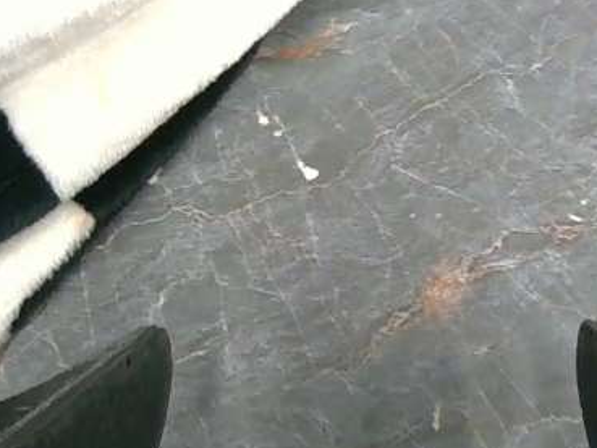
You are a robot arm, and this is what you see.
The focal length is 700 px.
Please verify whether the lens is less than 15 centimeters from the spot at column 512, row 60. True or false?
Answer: False
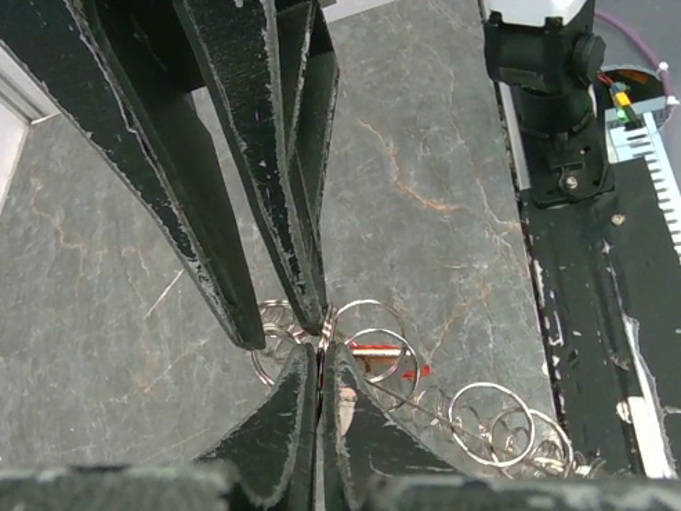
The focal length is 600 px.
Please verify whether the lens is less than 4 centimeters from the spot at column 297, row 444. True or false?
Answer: False
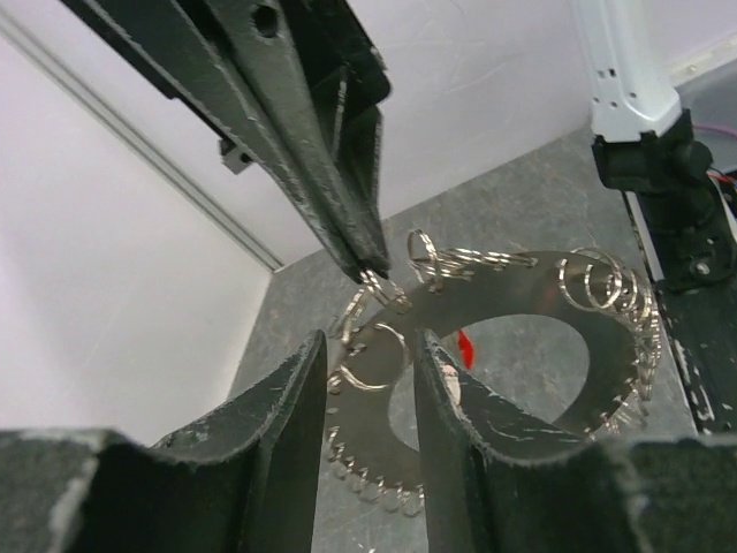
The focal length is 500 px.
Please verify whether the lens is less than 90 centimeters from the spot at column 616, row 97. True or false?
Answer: True
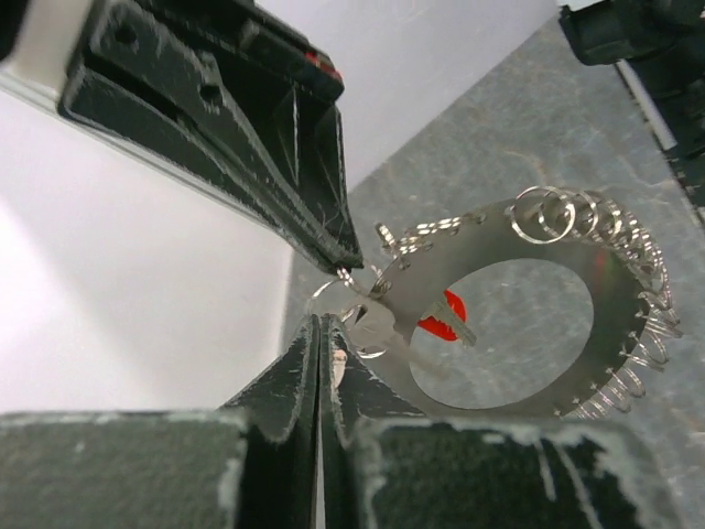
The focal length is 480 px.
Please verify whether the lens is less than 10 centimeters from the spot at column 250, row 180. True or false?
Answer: False
